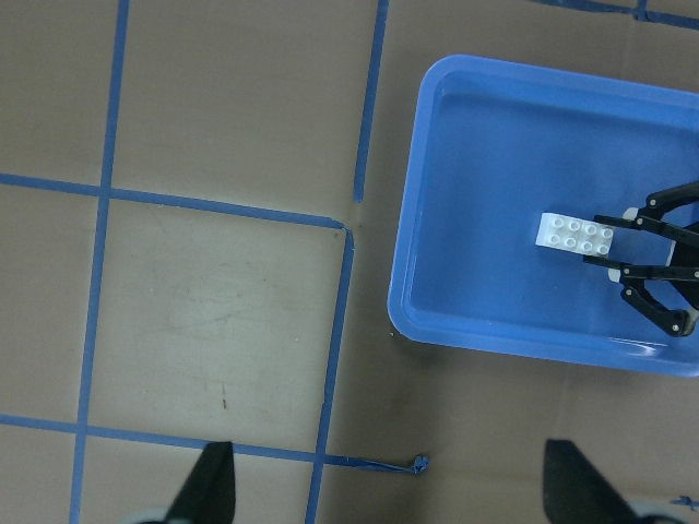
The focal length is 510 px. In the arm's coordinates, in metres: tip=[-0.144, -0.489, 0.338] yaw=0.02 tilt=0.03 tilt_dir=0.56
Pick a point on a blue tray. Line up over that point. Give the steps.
Blue tray: at (516, 141)
Going straight down, the gripper lands at: (355, 290)
Gap right in the image: about 0.159 m
Gap up in the image: about 0.146 m
Image right, in the arm's axes = (cos(yaw), sin(yaw)) = (cos(0.02), sin(0.02)) = (1.000, 0.020)
Image up, in the arm's axes = (-sin(yaw), cos(yaw)) = (-0.020, 1.000)
Move = gap right * image right + gap up * image up = 0.159 * (1.000, 0.020) + 0.146 * (-0.020, 1.000) = (0.156, 0.149) m
Target = tip + move = (-0.144, -0.489) + (0.156, 0.149) = (0.012, -0.340) m
Distance to move = sqrt(0.156^2 + 0.149^2) = 0.216 m
Already lined up (within 0.02 m)? 0.216 >= 0.02, so no
